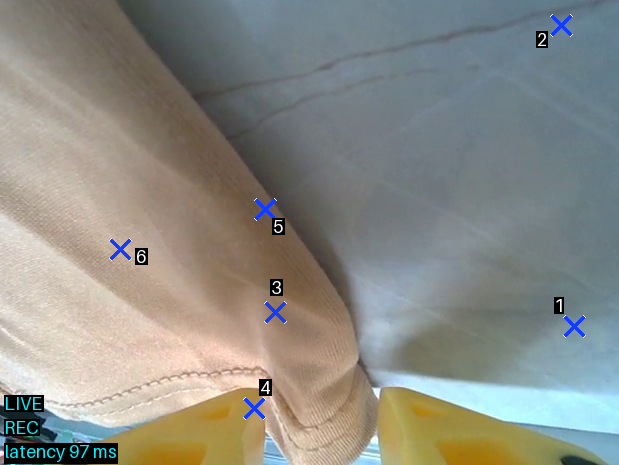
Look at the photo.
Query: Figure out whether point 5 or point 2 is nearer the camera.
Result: point 2
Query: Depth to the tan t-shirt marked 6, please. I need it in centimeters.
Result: 7.6 cm
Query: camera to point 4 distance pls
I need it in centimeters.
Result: 8.2 cm
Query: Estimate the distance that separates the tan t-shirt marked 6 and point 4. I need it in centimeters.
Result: 3.6 cm
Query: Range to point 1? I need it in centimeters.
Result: 6.8 cm
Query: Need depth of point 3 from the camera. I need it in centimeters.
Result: 7.5 cm
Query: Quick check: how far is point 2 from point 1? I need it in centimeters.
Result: 4.8 cm
